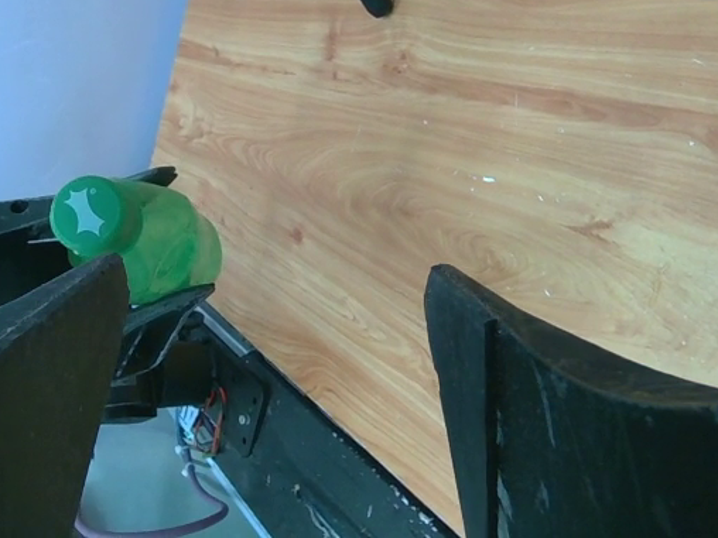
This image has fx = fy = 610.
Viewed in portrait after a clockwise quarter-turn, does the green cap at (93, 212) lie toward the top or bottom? top
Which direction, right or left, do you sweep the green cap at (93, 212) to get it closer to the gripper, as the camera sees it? right
